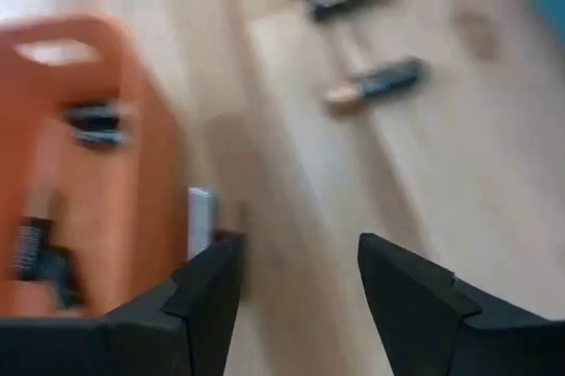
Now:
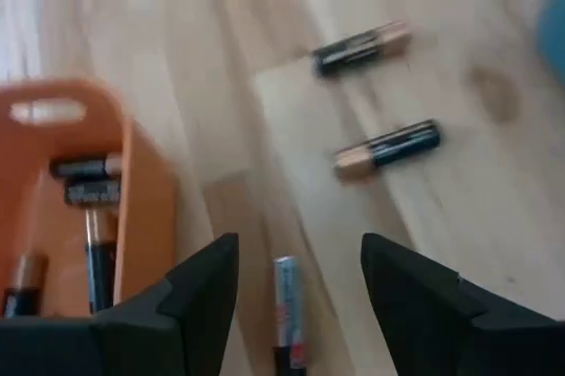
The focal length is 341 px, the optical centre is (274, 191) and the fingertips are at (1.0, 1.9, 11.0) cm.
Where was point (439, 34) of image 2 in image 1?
out of view
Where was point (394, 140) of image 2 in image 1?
[381, 75]
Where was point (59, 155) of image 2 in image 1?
[69, 98]
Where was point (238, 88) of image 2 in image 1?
[236, 33]
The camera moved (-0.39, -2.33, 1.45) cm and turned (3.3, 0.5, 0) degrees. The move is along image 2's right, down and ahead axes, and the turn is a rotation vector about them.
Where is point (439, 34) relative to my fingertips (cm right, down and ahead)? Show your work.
Same point in image 1: out of view, so can't triangulate
Depth by eye ≈ 17.5 cm
Right of the camera ≈ 8.6 cm
Down from the camera ≈ -8.2 cm
From the fingertips = (right, down, depth) - fingertips = (8.6, -8.2, 17.5) - (1.0, 1.9, 11.0) = (7.6, -10.1, 6.5) cm
Would the fingertips close on that exact spot? no
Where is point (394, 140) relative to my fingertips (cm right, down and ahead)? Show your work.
Same point in image 1: (381, 75)
Lens distortion: small
Corrected for the turn = (381, 75) rotated by (-3.3, -0.5, 0) degrees = (376, 97)
Shift in y = 97 - 140 = -43 px
Pixels from centre = 97 - 191 = -94 px
Depth = (focal length · move down - pixels from centre · move ahead) / shift = (341 · (-2.33) - (-94) · 1.45) / (-43) = (-794.53 - (-136.3)) / (-43) = -658.23 / (-43) = 15.3 cm
Right of the camera = (x - centre x) · depth / focal length = (394 - 274) · 15.3 / 341 = 5.4 cm
Down from the camera = (y - centre y) · depth / focal length = (140 - 191) · 15.3 / 341 = -2.3 cm
From the fingertips = (right, down, depth) - fingertips = (5.4, -2.3, 15.3) - (1.0, 1.9, 11.0) = (4.4, -4.2, 4.3) cm
Would the fingertips close on that exact spot? no
